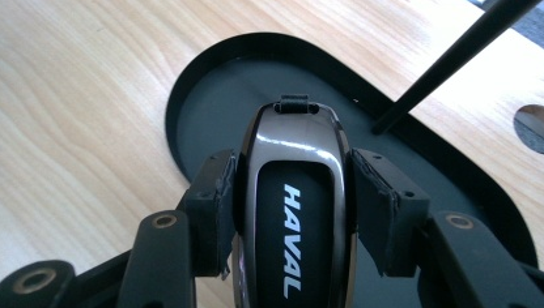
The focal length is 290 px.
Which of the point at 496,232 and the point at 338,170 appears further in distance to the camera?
the point at 496,232

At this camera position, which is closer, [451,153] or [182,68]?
[451,153]

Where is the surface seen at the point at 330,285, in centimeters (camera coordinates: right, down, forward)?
(1.7, 3.8, 8.2)

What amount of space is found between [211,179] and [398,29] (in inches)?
11.25

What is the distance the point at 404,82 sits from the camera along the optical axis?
268 mm

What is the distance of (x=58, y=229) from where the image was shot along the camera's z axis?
0.701 ft

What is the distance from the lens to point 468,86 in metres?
0.269

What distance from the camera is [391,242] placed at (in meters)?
0.070

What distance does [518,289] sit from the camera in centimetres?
4.7

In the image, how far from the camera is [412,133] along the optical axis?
0.778ft

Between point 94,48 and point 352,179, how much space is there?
10.99 inches

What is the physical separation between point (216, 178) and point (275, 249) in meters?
0.027

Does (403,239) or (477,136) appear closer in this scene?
(403,239)

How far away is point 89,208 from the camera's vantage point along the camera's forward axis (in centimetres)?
22.0

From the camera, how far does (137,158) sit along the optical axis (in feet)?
0.766

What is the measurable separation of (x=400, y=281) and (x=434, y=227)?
18.1cm

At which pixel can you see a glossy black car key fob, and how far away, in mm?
(293, 161), 86 mm

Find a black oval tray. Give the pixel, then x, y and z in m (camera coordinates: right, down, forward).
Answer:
(202, 102), at (-0.062, -0.045, 0.250)

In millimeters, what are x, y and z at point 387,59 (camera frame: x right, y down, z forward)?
(111, -91, 275)
